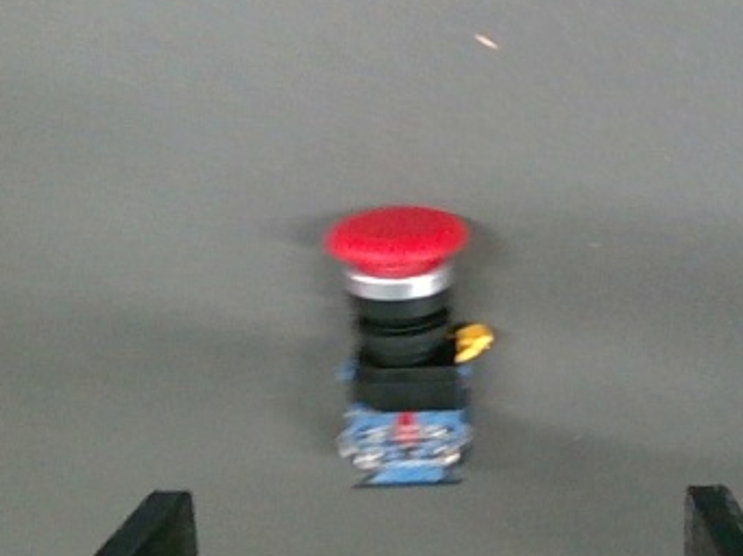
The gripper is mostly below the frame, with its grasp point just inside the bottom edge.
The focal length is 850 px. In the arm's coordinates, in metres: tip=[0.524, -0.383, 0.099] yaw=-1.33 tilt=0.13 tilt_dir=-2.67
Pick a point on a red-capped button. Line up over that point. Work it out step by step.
Red-capped button: pixel (406, 238)
Where the gripper would land: (452, 382)
Offset right in the image: about -0.011 m
Offset up in the image: about 0.042 m
Image right, in the arm's axes = (cos(yaw), sin(yaw)) = (cos(-1.33), sin(-1.33)) = (0.238, -0.971)
Image up, in the arm's axes = (-sin(yaw), cos(yaw)) = (0.971, 0.238)
Move = offset right * image right + offset up * image up = -0.011 * (0.238, -0.971) + 0.042 * (0.971, 0.238) = (0.038, 0.021) m
Goal = tip + move = (0.524, -0.383) + (0.038, 0.021) = (0.562, -0.362) m
Length of the move = sqrt(0.038^2 + 0.021^2) = 0.043 m
Already lined up (within 0.02 m)? 0.043 >= 0.02, so no
